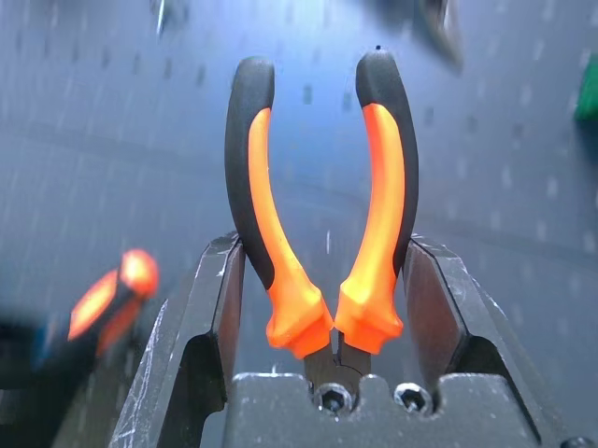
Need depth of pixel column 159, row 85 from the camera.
26.0 centimeters

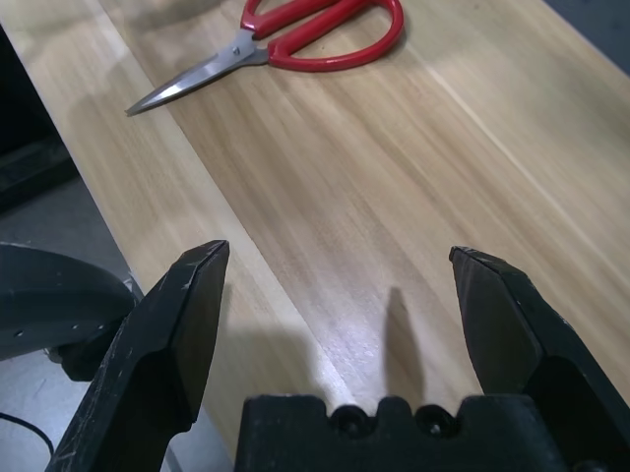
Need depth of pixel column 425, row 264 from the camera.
17.7 centimeters

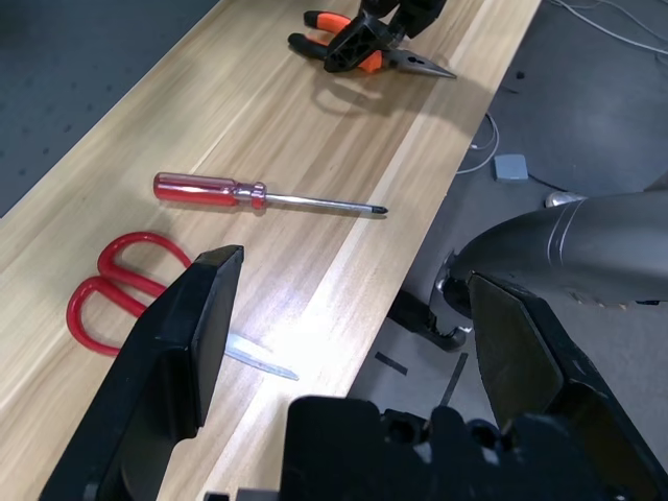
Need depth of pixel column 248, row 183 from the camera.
33.9 centimeters

